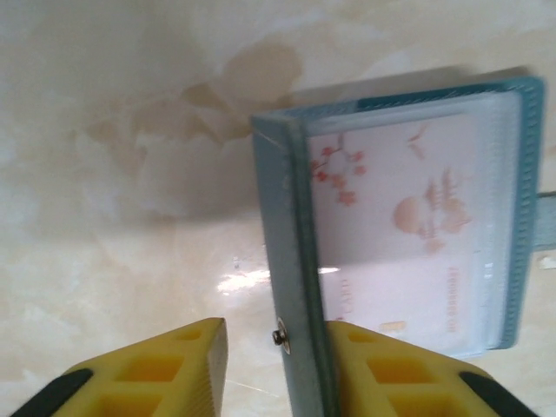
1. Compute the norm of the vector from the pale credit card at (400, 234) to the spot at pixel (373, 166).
0.025 meters.
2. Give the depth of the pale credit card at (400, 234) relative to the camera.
0.112 meters.
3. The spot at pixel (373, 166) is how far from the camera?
0.105 meters.
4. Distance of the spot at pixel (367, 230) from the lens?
0.111 meters.
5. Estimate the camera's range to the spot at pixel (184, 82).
0.112 meters.
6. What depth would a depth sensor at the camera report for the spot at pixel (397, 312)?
0.122 meters.
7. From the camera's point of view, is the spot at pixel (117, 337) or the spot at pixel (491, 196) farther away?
The spot at pixel (117, 337).
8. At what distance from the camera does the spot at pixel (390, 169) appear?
0.105 meters.
